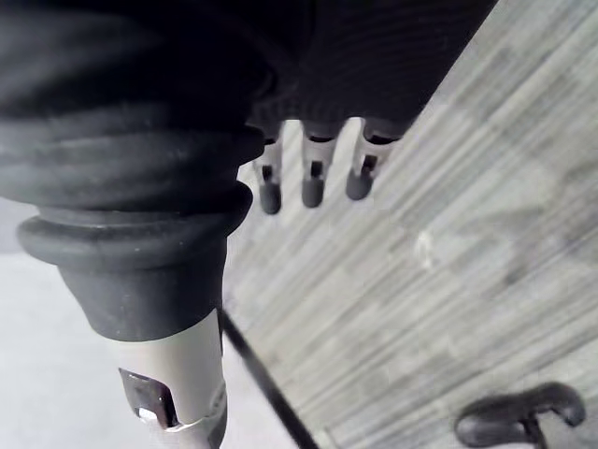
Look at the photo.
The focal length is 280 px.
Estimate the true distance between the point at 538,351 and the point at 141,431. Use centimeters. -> Around 70.2 centimeters
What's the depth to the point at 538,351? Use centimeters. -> Around 43.8 centimeters
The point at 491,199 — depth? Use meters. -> Around 0.458 meters
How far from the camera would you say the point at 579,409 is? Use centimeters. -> Around 41.0 centimeters
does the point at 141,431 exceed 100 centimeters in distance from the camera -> No
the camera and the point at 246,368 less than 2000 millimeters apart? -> Yes
